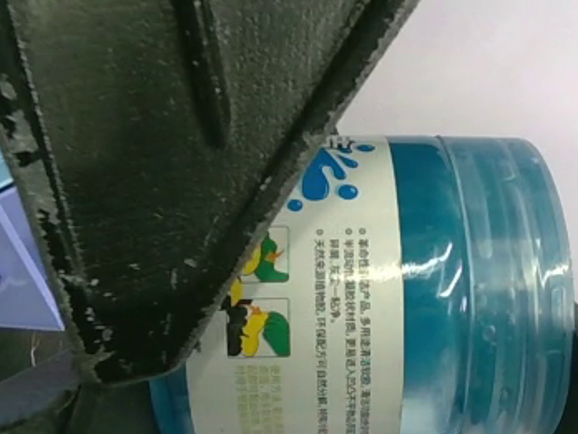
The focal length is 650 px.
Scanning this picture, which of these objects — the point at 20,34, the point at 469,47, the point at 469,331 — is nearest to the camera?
the point at 20,34

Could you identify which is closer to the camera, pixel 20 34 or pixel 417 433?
pixel 20 34

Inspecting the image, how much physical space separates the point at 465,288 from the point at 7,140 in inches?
2.72

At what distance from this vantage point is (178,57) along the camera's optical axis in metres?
0.07

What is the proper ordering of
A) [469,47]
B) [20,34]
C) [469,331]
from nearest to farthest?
1. [20,34]
2. [469,331]
3. [469,47]

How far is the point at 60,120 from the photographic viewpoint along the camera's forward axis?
68 millimetres

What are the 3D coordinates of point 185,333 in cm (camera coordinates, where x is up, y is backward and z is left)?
(-1.5, -8.4, 1.3)

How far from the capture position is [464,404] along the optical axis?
10.4 cm

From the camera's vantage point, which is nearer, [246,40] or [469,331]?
[246,40]

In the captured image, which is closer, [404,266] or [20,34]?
[20,34]

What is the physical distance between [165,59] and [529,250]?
6.8 cm

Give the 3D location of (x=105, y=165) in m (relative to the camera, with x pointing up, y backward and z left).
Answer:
(0.005, -0.072, 0.019)

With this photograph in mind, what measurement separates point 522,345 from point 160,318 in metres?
0.06

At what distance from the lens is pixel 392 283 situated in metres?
0.10

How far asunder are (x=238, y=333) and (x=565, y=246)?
56 millimetres

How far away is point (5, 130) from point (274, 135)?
0.03m

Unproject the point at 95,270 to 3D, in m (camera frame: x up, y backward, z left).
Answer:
(-0.006, -0.077, 0.022)

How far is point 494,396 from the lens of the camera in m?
0.10

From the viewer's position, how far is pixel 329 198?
4.29 inches

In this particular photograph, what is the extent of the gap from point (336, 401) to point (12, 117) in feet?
0.21

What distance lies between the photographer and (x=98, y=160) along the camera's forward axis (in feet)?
0.23

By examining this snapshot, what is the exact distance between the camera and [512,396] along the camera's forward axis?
0.340ft

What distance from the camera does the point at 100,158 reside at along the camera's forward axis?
0.07 m
